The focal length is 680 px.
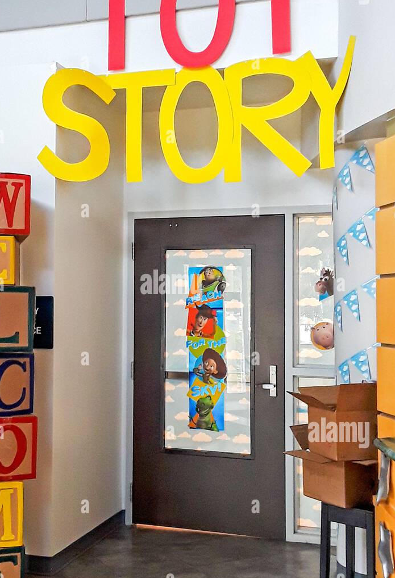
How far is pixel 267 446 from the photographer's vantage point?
412 centimetres

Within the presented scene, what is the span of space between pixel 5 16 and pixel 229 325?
87.1 inches

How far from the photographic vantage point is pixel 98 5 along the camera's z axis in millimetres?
3692

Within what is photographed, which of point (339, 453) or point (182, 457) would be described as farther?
point (182, 457)

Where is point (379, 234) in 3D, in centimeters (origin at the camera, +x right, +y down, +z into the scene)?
(76, -23, 286)

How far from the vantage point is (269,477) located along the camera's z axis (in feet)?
13.5

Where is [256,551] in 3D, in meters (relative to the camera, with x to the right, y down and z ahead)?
(0.34, 1.51, 3.86)

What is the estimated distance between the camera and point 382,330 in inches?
112

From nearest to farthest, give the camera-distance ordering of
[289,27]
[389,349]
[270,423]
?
[389,349], [289,27], [270,423]

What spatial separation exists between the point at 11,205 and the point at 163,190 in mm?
1462

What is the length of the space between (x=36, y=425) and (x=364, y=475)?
149 cm

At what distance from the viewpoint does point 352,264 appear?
3.41 m

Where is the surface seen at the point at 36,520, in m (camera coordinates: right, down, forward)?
(-0.83, 1.19, 3.42)

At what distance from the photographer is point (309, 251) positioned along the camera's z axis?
417cm

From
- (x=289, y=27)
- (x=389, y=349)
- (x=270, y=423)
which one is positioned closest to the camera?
(x=389, y=349)

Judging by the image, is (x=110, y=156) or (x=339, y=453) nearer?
(x=339, y=453)

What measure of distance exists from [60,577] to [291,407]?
5.38ft

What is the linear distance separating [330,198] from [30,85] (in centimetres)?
184

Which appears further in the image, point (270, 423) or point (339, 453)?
point (270, 423)

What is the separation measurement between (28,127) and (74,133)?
0.86ft

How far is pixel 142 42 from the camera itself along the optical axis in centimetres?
363

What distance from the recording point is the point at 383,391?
2.82 meters

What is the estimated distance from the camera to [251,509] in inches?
162
